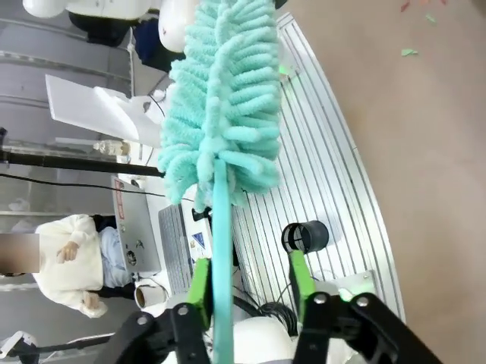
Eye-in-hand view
[request] How far back from the lens is the spot at pixel (69, 188), in m? Roughly is fine. Just the number.
[reply] 2.2
[request] What's the depth of the spot at pixel (24, 142) in this frame, in m? Roughly is fine. Just the number.
[reply] 2.1
[request] Say the depth of the spot at pixel (335, 93). Give it in m. Roughly is fine. Just the number.
[reply] 0.5
[request] The spot at pixel (456, 231) is how far from the camera, in m? Roughly is fine. Just the number.
[reply] 0.4
[request] What's the distance from my viewpoint to the spot at pixel (382, 26), in m? Roughly is fine. Just the number.
[reply] 0.4
[request] If I'm looking through this camera, how far away is the spot at pixel (87, 290), in m? Roughly is fine. Just the number.
[reply] 1.3
[request] how far is the spot at pixel (456, 231) from the spot at pixel (87, 290) in real life
Give it in m. Roughly is fine. Just the number.
[reply] 1.6
